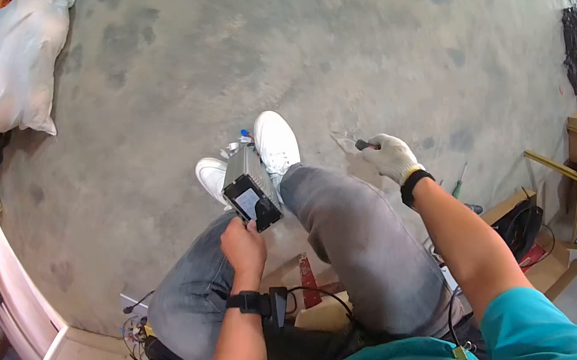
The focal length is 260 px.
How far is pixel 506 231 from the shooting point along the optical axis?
72.5 cm

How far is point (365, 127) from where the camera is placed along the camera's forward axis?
71.3 cm

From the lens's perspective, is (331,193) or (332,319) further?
(332,319)

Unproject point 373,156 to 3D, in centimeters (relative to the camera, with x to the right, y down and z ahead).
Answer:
(17.3, -4.7, 51.3)

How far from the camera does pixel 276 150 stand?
0.650 m

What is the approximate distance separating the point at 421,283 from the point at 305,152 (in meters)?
0.505

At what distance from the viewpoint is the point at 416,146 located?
2.380 ft

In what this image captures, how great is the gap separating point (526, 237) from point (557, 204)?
32.2cm

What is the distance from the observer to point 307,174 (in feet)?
1.570

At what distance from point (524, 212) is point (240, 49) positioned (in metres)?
1.118

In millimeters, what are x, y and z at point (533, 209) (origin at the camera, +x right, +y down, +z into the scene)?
(921, 125, 664)

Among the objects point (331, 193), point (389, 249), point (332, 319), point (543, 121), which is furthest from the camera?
point (543, 121)

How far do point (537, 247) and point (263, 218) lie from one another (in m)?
1.078

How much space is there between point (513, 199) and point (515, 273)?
76.6cm

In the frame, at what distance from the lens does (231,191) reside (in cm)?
47.6

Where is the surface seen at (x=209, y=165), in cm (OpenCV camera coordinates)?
(-21.5, -3.8, 68.6)

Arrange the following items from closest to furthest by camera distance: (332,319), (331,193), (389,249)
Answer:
(389,249)
(331,193)
(332,319)

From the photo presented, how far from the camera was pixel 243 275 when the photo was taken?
1.251 feet

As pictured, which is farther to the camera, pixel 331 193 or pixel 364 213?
pixel 331 193

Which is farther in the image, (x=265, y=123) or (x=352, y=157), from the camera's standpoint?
(x=352, y=157)

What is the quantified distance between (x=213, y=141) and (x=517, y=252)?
115.9 cm

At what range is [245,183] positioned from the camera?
0.478 meters

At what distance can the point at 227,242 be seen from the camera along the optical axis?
421 mm
